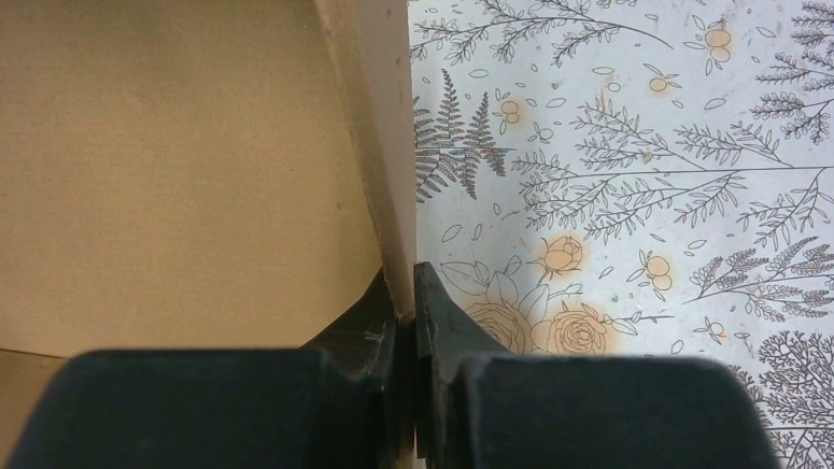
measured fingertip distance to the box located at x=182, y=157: 8.1 centimeters
